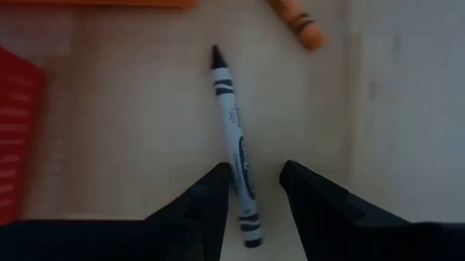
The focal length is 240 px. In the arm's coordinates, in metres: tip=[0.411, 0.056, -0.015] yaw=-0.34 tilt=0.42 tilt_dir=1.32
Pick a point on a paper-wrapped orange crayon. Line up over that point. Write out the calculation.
Paper-wrapped orange crayon: pixel (302, 25)
Going straight down, the gripper lands at: (258, 171)
Error right in the picture ≈ 0.017 m
Error up in the picture ≈ 0.062 m
Picture right, in the arm's axes = (cos(yaw), sin(yaw)) = (cos(-0.34), sin(-0.34)) = (0.943, -0.333)
Picture up, in the arm's axes = (-sin(yaw), cos(yaw)) = (0.333, 0.943)
Move = error right · picture right + error up · picture up = 0.017 · (0.943, -0.333) + 0.062 · (0.333, 0.943) = (0.037, 0.053) m
Target = tip + move = (0.411, 0.056) + (0.037, 0.053) = (0.448, 0.109) m
Distance to move = √(0.037² + 0.053²) = 0.065 m
Lined up already (within 0.02 m)? 0.065 ≥ 0.02, so no
